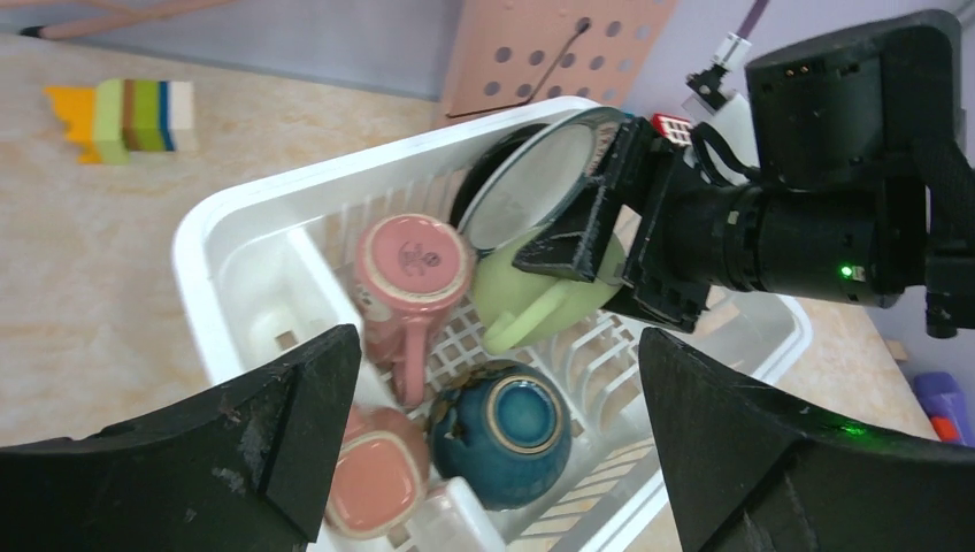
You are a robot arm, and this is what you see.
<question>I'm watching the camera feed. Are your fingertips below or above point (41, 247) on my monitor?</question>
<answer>Below</answer>
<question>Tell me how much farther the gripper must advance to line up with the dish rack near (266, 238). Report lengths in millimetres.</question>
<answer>Around 163 millimetres</answer>
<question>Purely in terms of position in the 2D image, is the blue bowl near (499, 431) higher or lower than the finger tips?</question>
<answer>Lower</answer>
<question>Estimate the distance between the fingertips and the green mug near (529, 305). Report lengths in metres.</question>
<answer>Around 0.198 metres</answer>
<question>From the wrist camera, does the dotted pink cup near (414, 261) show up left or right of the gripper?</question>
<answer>Left</answer>
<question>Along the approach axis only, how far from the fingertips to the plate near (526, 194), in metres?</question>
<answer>Around 0.277 metres</answer>
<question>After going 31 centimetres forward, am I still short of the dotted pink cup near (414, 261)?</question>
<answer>No</answer>
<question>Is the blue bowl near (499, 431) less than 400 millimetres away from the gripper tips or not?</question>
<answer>Yes</answer>
